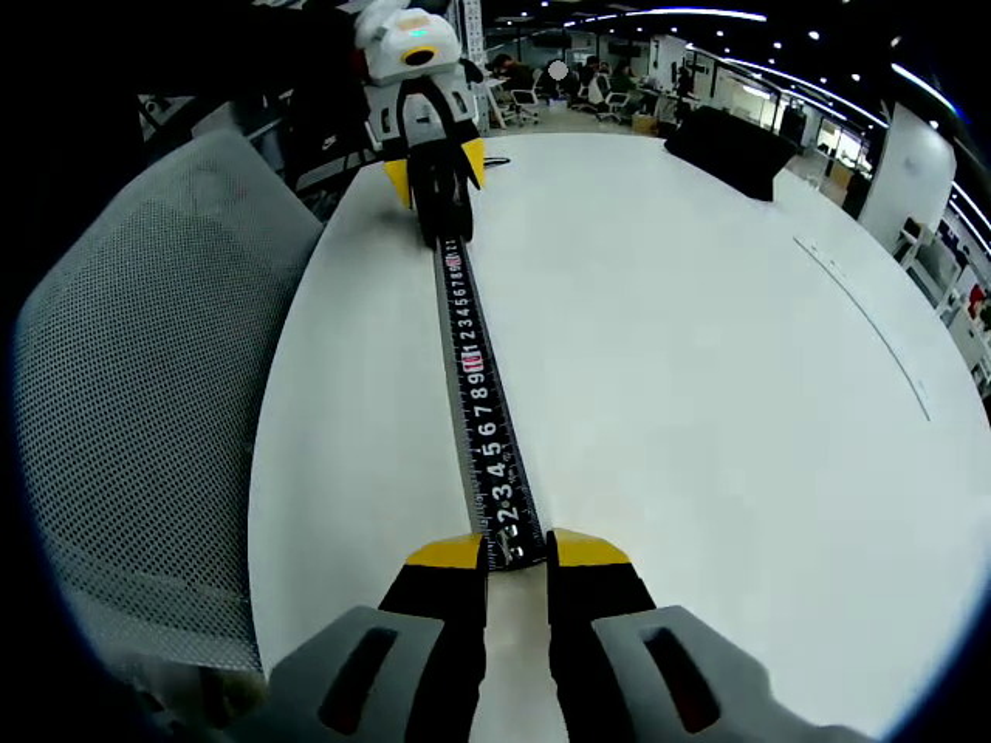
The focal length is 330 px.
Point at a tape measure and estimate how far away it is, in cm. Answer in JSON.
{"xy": [493, 472], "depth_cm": 13.2}
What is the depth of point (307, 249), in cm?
30.0
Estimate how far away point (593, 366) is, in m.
0.18
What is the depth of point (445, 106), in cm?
21.1
